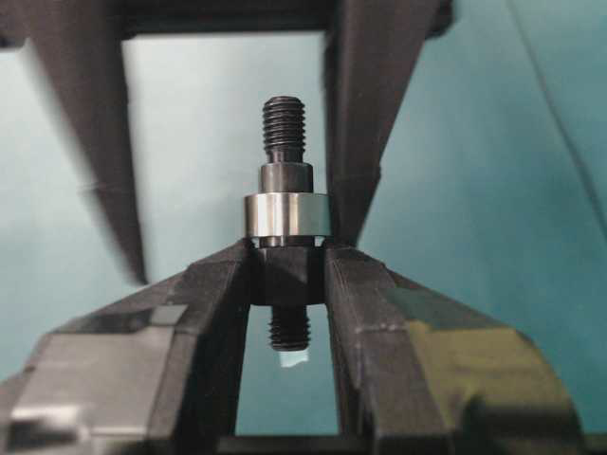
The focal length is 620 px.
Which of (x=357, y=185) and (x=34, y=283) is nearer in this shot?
(x=357, y=185)

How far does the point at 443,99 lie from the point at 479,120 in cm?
2.2

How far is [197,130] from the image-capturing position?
0.33 m

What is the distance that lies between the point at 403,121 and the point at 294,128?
0.562ft

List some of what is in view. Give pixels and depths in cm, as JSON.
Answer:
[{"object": "shaft", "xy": [283, 128], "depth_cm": 15.6}, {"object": "silvery-grey washer", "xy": [287, 216], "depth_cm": 15.3}]

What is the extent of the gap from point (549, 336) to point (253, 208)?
0.542 feet

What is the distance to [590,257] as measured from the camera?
276 mm

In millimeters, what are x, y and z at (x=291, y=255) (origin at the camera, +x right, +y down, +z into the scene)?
(-2, 5, 150)

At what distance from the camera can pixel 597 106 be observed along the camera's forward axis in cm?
30.9

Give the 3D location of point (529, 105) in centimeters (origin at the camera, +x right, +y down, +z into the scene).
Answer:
(11.7, -6.7, 31.3)

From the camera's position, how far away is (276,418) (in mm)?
253

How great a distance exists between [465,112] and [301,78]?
0.09 metres

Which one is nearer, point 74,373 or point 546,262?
point 74,373

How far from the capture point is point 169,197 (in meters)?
0.31

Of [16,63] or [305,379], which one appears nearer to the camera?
[305,379]

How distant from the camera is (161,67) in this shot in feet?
1.15

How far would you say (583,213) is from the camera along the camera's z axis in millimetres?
284

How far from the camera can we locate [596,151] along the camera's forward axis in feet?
0.98
